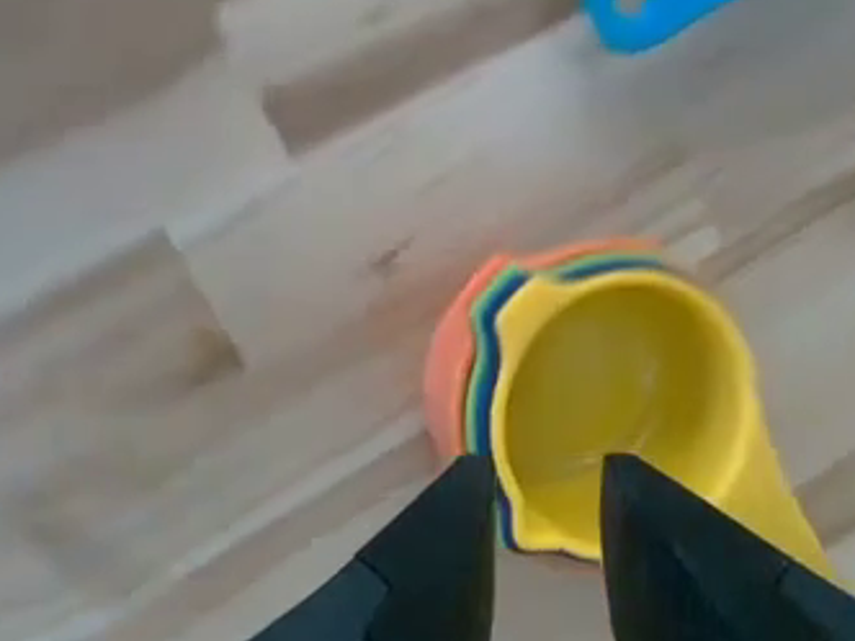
| axial distance tip to the yellow cup at column 611, row 408 (inches) | 5 |
| left or right the yellow cup at column 611, row 408 | right |
